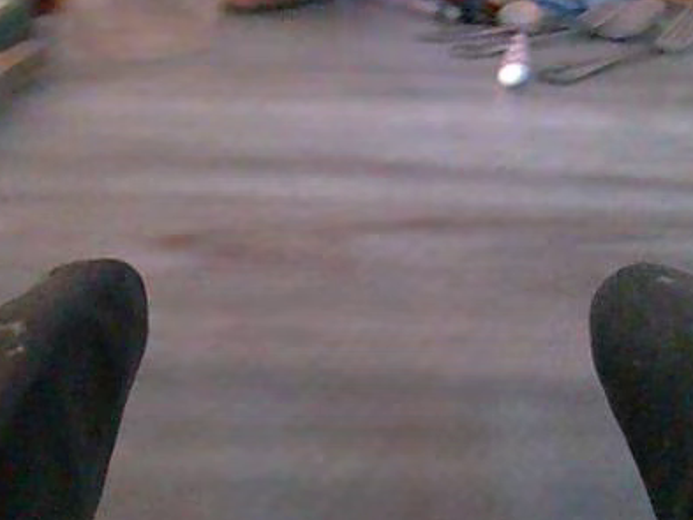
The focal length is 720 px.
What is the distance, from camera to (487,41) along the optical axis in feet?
1.674

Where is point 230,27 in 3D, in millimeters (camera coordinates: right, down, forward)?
(-79, -157, 484)

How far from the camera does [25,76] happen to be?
359mm

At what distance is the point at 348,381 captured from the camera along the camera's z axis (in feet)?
0.608

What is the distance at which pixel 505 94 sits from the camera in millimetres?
410

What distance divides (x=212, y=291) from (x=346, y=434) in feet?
0.222

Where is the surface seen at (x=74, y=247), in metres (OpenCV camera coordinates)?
(-0.087, -0.004, 0.228)

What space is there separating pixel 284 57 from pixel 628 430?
0.385m

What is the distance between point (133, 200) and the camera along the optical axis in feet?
0.853

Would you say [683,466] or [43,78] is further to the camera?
[43,78]

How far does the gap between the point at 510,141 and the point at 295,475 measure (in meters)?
0.231

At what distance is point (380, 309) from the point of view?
0.215 meters

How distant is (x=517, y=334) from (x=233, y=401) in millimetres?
87

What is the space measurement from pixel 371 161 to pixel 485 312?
0.368 ft

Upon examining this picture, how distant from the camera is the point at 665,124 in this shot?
0.389 meters

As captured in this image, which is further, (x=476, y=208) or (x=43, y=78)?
(x=43, y=78)

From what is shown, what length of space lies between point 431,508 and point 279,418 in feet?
0.135

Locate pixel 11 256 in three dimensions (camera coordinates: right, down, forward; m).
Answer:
(-0.105, -0.001, 0.221)

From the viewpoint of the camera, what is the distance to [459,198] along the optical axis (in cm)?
28.4

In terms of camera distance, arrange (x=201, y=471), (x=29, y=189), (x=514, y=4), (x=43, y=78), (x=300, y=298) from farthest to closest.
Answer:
(x=514, y=4), (x=43, y=78), (x=29, y=189), (x=300, y=298), (x=201, y=471)

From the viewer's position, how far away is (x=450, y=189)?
290 millimetres

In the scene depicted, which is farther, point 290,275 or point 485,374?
point 290,275

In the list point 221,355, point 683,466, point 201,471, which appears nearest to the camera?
point 683,466
